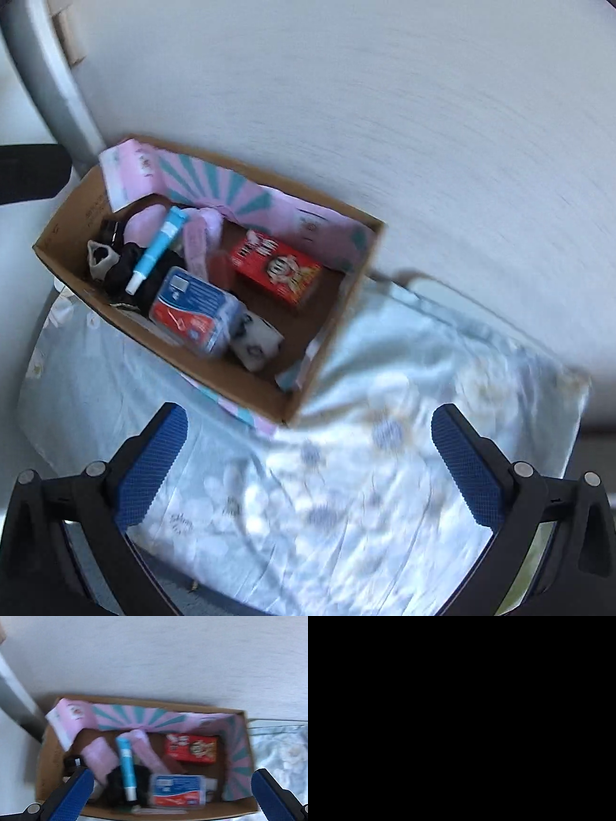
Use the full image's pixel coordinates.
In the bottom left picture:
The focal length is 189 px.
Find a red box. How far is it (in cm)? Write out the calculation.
Position in the image: (193, 748)
Endpoints: (165, 747), (217, 751)
Span in the image = √((217 - 165)² + (751 - 747)²) = 52 px
Physical span ≈ 9.6 cm
Depth = focal length × physical span / span in the image = 189 × 9.6 / 52 = 34.9 cm
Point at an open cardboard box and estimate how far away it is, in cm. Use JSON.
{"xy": [57, 754], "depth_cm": 27.7}
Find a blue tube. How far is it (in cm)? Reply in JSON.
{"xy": [126, 770], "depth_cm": 28.2}
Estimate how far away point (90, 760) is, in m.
0.304
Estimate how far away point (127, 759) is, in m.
0.289
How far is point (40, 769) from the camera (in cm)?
23.1
